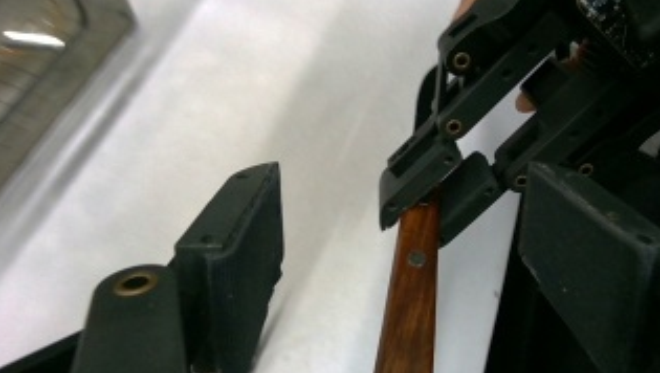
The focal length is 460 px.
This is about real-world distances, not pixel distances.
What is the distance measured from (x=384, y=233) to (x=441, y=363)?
0.07 metres

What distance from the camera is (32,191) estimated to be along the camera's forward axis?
0.23 metres

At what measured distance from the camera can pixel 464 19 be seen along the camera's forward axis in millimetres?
132

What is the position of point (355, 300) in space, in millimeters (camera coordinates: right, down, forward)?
(13, 55, 221)

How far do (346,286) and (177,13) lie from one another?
0.632ft

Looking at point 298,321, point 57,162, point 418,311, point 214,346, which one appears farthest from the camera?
point 57,162

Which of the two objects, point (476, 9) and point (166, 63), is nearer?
point (476, 9)

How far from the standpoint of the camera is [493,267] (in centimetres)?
23.2

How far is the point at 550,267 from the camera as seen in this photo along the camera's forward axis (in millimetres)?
87

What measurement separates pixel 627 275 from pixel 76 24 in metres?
0.25

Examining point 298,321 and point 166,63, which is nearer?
point 298,321

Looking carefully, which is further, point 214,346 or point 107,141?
point 107,141

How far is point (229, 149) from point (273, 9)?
103mm

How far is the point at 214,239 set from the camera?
74 millimetres

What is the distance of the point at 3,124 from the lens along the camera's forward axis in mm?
212

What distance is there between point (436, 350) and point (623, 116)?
13.3 centimetres

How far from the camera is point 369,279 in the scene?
0.23 m

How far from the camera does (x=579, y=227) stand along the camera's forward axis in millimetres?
77

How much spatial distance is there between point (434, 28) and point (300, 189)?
0.14m

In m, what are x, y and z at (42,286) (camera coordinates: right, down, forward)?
(-0.127, 0.044, 0.215)

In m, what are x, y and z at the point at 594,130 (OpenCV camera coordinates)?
(0.086, -0.018, 0.141)

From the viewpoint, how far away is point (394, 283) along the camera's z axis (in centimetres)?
14.0

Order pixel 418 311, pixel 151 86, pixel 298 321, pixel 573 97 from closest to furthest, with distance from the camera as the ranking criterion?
pixel 418 311 → pixel 573 97 → pixel 298 321 → pixel 151 86
